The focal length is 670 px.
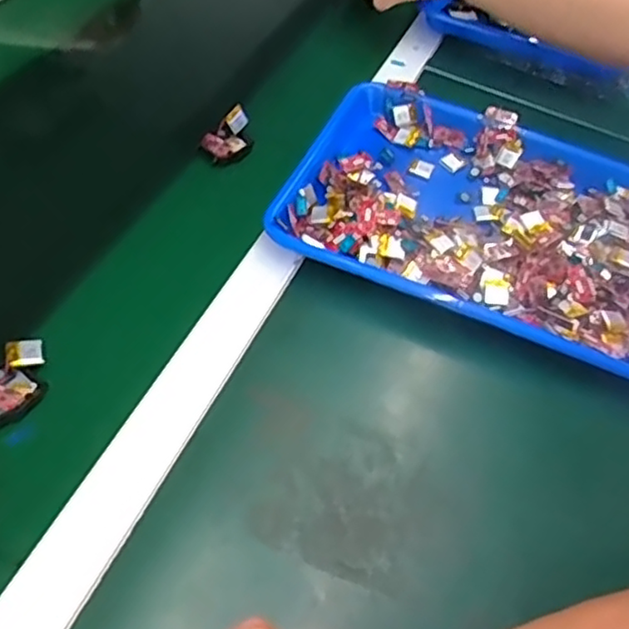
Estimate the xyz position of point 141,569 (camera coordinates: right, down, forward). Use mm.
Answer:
(-96, 143, 377)

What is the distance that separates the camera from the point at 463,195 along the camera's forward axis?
1.926 feet

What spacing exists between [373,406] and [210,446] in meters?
0.11

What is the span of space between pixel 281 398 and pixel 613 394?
0.24 metres

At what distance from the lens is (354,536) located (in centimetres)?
39.8

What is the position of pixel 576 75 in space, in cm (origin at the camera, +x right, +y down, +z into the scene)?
(29.0, -26.5, 72.7)

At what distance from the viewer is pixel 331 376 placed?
1.549 ft

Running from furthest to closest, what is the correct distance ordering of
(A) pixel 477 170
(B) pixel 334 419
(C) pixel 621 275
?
1. (A) pixel 477 170
2. (C) pixel 621 275
3. (B) pixel 334 419

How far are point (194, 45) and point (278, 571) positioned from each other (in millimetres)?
1752

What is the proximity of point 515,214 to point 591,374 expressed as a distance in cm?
16.0

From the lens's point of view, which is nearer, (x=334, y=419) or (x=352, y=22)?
(x=334, y=419)

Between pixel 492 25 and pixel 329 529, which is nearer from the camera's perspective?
pixel 329 529

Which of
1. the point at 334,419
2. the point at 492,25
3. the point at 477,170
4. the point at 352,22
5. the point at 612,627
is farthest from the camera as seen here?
the point at 352,22

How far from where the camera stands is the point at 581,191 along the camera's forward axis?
0.63m

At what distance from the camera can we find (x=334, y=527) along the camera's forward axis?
399 mm

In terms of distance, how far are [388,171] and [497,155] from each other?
109mm

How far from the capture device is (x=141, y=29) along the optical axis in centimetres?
187.7

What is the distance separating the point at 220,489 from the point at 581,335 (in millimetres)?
280

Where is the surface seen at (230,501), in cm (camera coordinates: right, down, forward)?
(-5.0, 11.1, 39.9)

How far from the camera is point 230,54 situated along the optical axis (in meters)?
1.82

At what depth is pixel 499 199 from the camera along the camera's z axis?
1.952 feet

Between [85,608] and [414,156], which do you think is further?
[414,156]

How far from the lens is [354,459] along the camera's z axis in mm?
431
